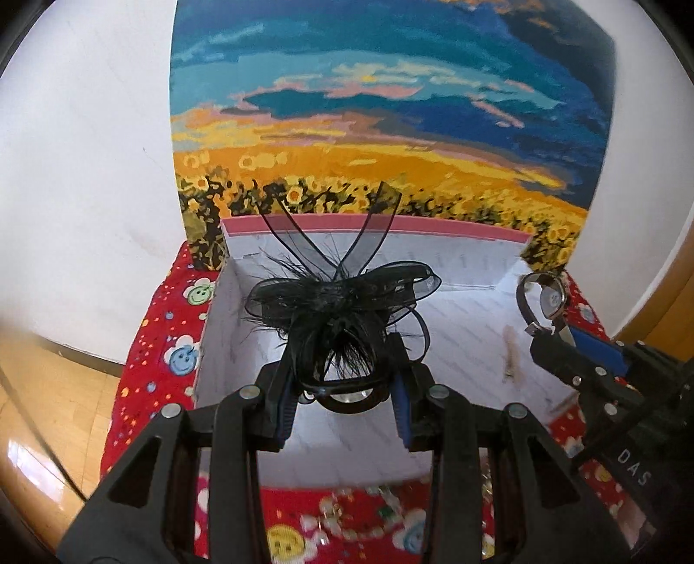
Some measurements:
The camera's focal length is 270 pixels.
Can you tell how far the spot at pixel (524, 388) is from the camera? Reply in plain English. The spot at pixel (524, 388) sits about 0.179 meters away.
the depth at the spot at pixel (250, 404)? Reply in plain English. Its depth is about 0.072 meters.
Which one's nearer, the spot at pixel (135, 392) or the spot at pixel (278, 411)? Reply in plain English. Closer: the spot at pixel (278, 411)
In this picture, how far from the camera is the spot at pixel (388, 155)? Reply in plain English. That's 0.206 meters.
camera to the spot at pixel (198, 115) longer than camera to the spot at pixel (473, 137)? No
